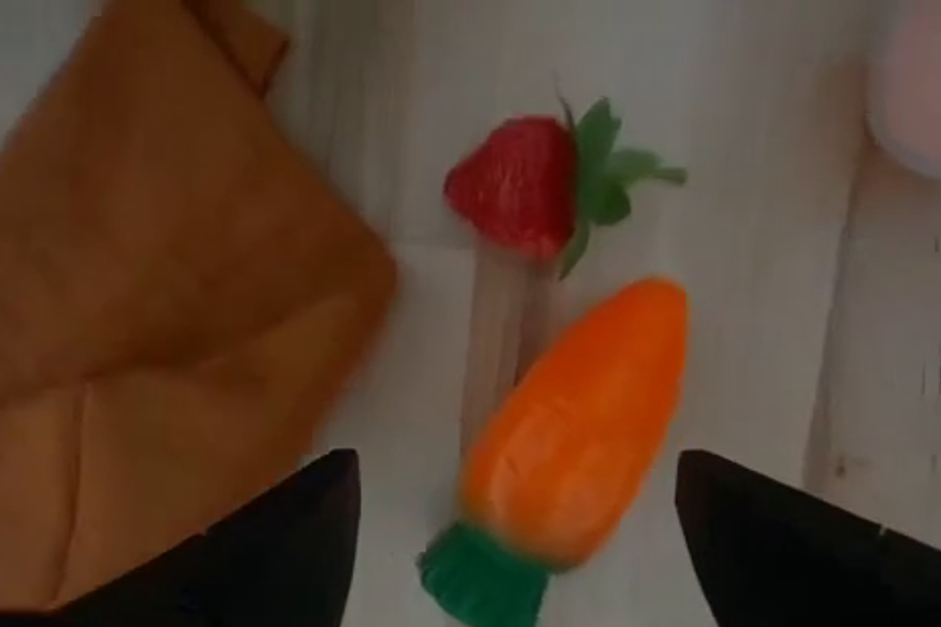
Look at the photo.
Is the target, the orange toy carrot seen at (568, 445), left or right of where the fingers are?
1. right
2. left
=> 1
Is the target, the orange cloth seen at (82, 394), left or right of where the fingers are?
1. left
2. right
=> 1
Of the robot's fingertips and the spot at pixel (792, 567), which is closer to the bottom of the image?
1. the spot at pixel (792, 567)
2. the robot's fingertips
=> 1
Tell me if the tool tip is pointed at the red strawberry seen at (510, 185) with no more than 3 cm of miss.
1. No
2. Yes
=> 1
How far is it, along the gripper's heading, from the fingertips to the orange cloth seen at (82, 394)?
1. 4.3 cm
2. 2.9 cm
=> 1
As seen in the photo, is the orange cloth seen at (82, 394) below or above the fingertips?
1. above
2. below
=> 1
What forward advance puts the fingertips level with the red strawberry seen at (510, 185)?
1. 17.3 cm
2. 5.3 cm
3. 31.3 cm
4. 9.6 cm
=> 2
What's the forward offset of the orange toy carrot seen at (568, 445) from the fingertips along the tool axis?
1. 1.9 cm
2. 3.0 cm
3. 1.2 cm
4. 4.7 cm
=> 2
